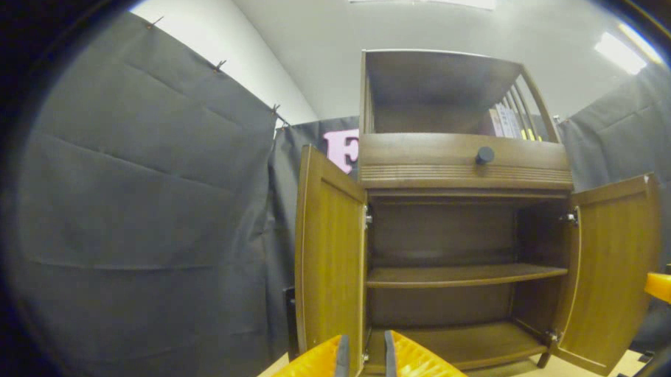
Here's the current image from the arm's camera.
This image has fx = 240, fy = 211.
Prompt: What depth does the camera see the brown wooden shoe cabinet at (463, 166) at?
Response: roughly 21.9 in

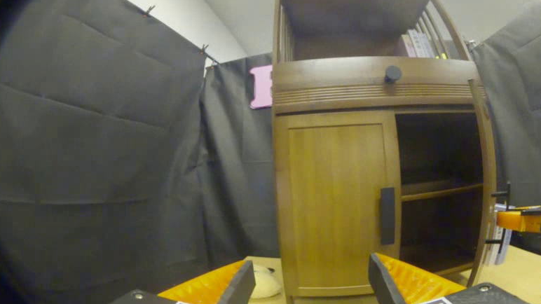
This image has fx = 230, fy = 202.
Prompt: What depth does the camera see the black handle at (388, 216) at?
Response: roughly 20.2 in

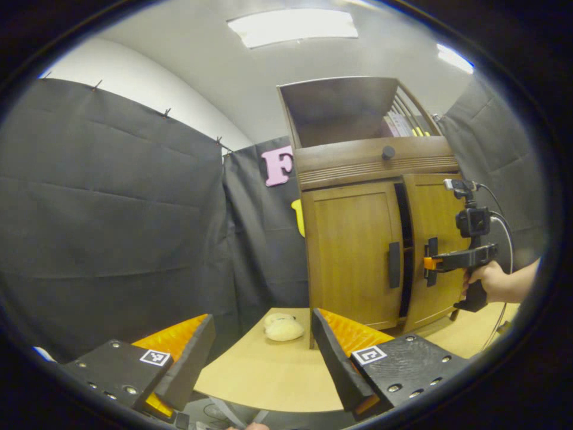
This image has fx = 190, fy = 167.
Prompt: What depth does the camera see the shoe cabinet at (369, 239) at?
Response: roughly 24.6 in

